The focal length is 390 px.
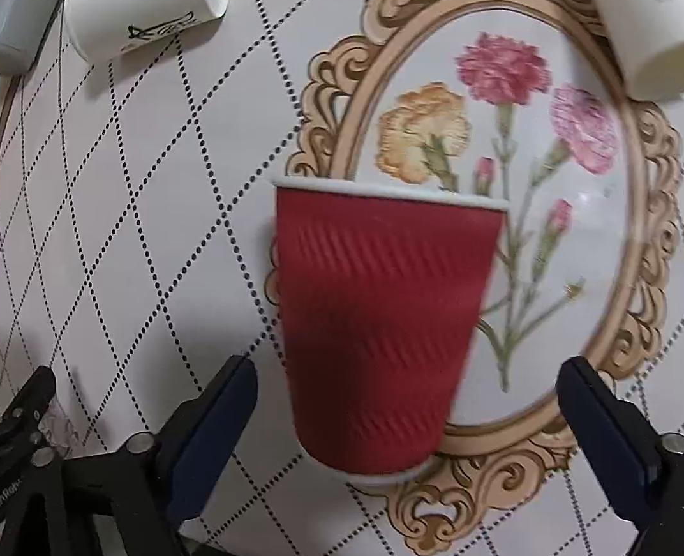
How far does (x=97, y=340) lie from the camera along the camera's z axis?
229 mm

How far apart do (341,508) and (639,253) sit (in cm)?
22.4

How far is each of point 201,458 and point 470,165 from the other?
17.0cm

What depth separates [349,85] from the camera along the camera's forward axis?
188mm

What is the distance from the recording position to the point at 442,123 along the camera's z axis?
0.181 metres

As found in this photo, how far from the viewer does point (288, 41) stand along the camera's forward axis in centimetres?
19.2

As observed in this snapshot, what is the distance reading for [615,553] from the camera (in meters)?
0.177

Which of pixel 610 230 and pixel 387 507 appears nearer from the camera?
pixel 610 230

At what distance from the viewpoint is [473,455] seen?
7.50 inches

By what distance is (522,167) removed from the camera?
17.6 centimetres

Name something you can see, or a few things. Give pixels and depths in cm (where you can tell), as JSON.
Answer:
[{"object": "flowered tablecloth", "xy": [538, 265], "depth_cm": 17.8}, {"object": "red ribbed paper cup", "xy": [385, 329]}]

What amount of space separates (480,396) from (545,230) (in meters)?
0.091

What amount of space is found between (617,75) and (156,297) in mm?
299

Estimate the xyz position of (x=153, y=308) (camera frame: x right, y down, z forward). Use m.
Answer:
(-0.114, 0.020, 0.217)

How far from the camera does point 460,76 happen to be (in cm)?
17.8

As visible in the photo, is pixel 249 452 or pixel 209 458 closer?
pixel 209 458

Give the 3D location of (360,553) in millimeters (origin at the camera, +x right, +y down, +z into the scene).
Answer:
(4, 176, 207)

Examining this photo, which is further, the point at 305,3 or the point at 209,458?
the point at 305,3
